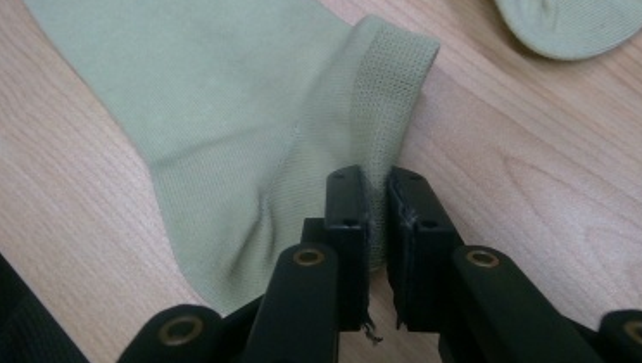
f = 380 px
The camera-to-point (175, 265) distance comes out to 11.4 cm.
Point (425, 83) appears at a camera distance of 12.1 cm.
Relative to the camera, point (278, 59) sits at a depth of 12.6 cm.
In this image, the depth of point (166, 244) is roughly 11.5 cm.
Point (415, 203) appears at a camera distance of 8.0 cm.
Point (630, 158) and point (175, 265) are 14.3 cm apart.
